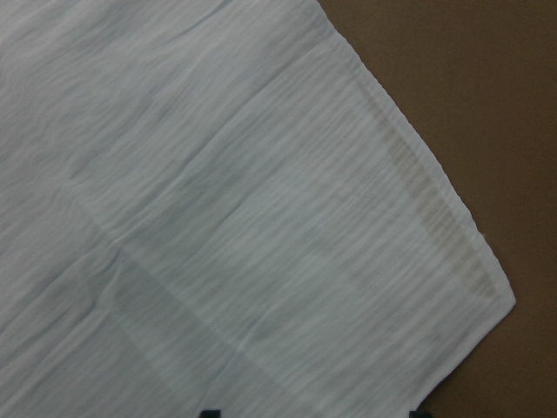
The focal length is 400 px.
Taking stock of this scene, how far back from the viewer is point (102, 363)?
0.616ft

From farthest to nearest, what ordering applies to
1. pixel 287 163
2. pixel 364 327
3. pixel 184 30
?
1. pixel 184 30
2. pixel 287 163
3. pixel 364 327

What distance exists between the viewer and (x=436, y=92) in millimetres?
199

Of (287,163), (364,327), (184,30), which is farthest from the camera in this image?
(184,30)

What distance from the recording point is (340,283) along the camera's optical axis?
18.4 cm

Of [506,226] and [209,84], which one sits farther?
[209,84]

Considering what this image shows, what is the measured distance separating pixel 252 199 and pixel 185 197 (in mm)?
34

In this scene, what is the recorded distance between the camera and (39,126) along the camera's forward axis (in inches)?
8.57

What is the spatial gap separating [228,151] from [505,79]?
0.14 meters

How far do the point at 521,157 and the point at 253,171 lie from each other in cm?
12.6

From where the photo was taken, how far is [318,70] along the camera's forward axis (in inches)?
8.15

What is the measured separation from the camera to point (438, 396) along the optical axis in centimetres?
17.0

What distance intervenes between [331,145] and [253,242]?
2.39 inches

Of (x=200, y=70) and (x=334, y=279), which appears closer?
(x=334, y=279)

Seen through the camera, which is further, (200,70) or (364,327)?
(200,70)

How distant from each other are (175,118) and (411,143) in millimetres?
120

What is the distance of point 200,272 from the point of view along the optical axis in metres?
0.19

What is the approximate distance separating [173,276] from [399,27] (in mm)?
171

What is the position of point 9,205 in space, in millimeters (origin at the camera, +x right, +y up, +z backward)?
(-143, 1, -212)

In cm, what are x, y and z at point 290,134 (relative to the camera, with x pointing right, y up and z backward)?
(0.5, 3.7, -20.2)

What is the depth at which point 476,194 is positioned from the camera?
0.19 m

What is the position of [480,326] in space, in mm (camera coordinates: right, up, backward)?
(87, -51, -173)

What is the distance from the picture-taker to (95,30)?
227mm
